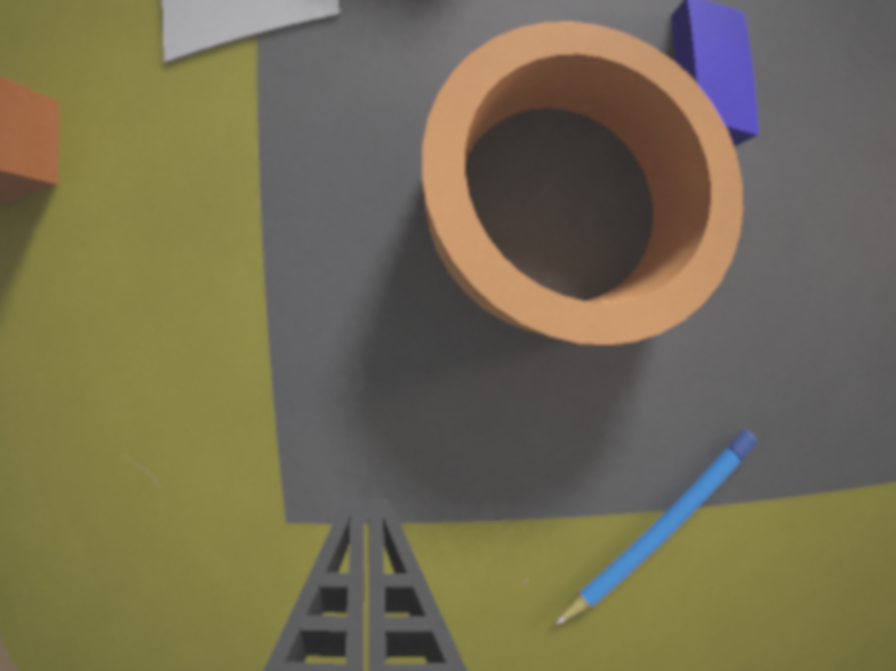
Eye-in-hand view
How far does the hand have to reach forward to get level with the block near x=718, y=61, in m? 0.117 m.
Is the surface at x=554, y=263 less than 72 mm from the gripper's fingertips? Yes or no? No.
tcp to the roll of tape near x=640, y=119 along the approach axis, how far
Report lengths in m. 0.100 m.
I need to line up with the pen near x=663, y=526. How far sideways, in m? 0.118 m right.
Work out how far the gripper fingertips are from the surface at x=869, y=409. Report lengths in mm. 239 mm.
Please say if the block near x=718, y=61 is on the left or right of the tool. Right.
